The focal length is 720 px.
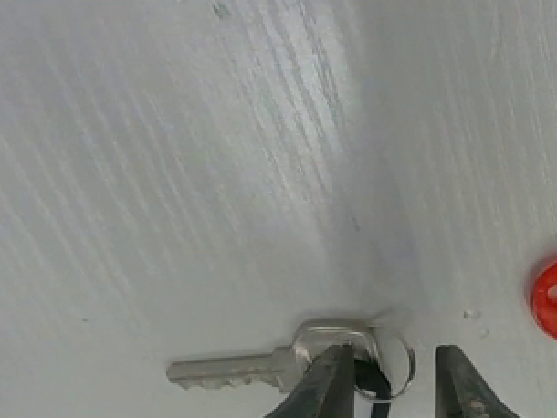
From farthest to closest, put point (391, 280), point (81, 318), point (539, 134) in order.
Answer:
1. point (81, 318)
2. point (391, 280)
3. point (539, 134)

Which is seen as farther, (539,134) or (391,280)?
(391,280)

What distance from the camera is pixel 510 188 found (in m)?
0.139

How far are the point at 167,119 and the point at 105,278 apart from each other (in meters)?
0.043

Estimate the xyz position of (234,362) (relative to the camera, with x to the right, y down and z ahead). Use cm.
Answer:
(-1.0, 3.7, 17.1)

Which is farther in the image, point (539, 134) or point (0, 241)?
point (0, 241)

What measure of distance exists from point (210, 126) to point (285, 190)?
0.77 inches

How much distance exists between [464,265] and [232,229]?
0.050 m

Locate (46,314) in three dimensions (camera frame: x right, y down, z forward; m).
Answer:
(-0.054, 0.025, 0.178)

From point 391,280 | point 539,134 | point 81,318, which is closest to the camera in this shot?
point 539,134

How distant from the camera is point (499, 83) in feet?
0.432

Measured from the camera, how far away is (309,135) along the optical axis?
145 millimetres

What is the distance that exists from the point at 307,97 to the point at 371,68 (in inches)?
0.55

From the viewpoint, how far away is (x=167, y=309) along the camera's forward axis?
170 millimetres

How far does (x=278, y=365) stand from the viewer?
16.9 cm

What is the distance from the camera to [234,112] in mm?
147

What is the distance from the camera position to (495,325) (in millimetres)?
152

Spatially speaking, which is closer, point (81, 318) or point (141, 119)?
point (141, 119)

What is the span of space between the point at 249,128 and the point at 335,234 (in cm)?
2.8

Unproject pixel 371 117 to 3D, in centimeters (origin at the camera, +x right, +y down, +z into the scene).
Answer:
(1.8, -1.8, 14.0)

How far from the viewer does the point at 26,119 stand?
0.158m

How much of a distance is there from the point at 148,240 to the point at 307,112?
47 mm

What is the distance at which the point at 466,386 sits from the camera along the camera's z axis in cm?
11.1
